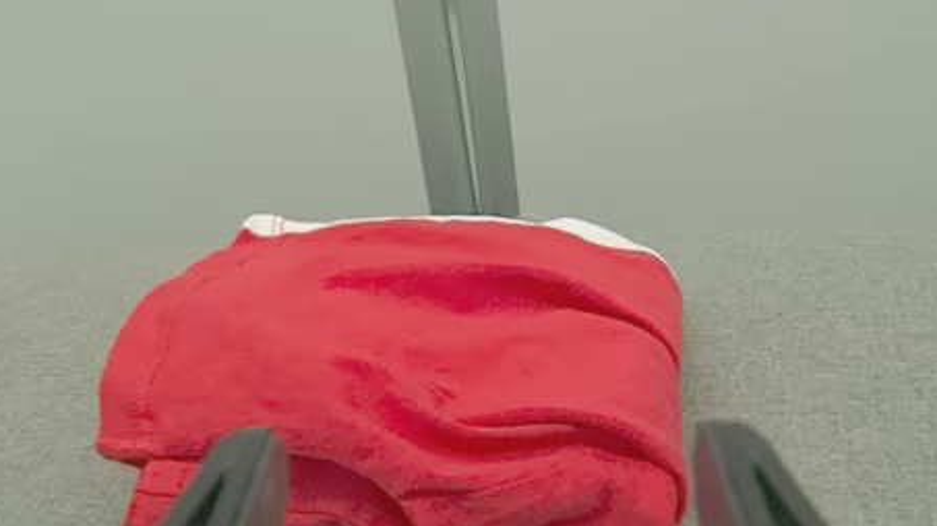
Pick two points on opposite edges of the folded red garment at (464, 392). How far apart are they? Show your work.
True size ≈ 16.7 cm
Endpoints: (98, 390), (681, 394)
Apparent size = √((681 - 98)² + (394 - 390)²) = 583 px
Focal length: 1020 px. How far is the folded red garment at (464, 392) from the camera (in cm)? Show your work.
Distance from the camera = focal length · true size / apparent size = 1020 · 16.7 / 583 = 29.2 cm
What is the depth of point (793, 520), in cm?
9.4
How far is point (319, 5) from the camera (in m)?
0.77
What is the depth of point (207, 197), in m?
0.87
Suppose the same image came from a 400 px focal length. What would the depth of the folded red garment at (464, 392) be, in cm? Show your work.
Distance from the camera = focal length · true size / apparent size = 400 · 16.7 / 583 = 11.5 cm
